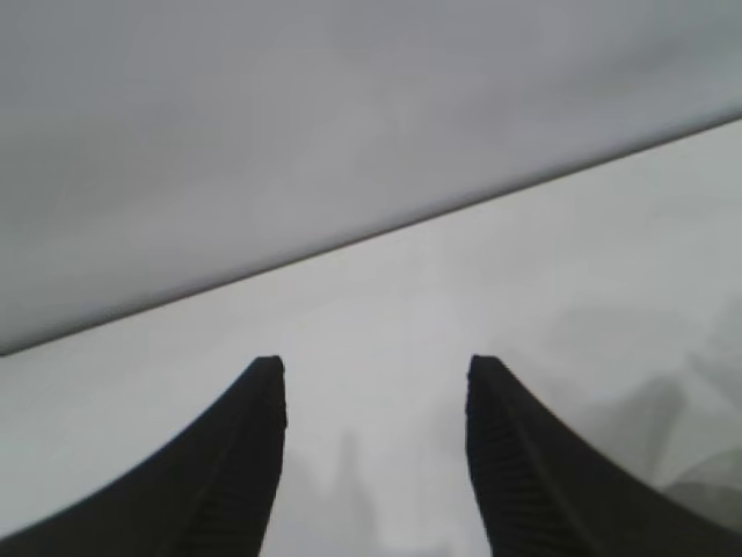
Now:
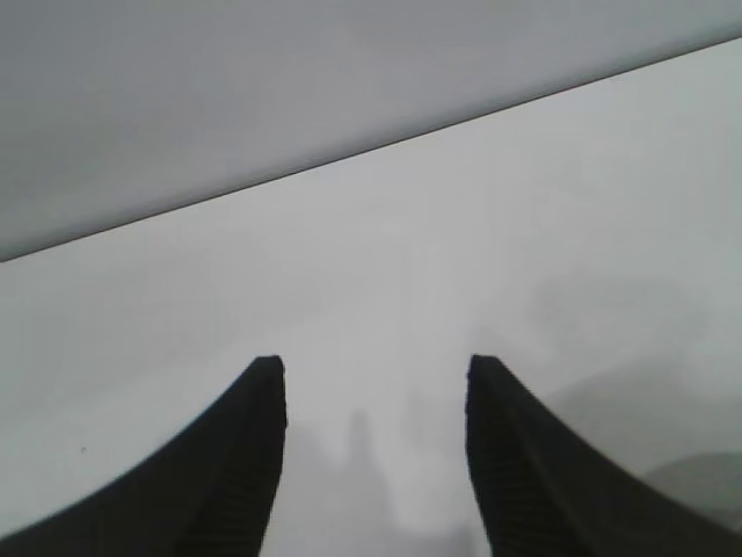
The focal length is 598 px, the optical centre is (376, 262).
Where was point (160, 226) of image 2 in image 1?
[179, 313]
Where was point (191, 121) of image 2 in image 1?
[210, 221]
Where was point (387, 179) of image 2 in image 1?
[387, 267]
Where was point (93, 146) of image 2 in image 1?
[121, 245]
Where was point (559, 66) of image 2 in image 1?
[544, 160]
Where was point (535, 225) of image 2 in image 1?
[522, 311]
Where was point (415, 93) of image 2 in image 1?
[412, 188]
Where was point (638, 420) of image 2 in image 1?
hidden
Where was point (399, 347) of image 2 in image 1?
[396, 429]
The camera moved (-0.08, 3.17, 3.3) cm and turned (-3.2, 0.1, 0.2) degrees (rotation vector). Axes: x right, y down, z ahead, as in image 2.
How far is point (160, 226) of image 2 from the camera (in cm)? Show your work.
Same point in image 1: (179, 313)
Lens distortion: small
With the camera's turn undone = (179, 313) rotated by (3.2, -0.1, -0.2) degrees = (179, 280)
Parallax in y = 280 - 226 = 54 px
Pixels from centre = 280 - 262 = 18 px
Depth = (focal length · move down - pixels from centre · move ahead) / parallax = (598 · 3.17 - 18 · 3.3) / 54 = (1895.66 - 59.4) / 54 = 1836.26 / 54 = 34.0 cm
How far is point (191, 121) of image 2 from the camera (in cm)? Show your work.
Same point in image 1: (210, 221)
Lens distortion: small
With the camera's turn undone = (210, 221) rotated by (3.2, -0.1, -0.2) degrees = (208, 188)
Parallax in y = 188 - 121 = 67 px
Pixels from centre = 188 - 262 = -74 px
Depth = (focal length · move down - pixels from centre · move ahead) / parallax = (598 · 3.17 - (-74) · 3.3) / 67 = (1895.66 - (-244.2)) / 67 = 2139.86 / 67 = 31.9 cm
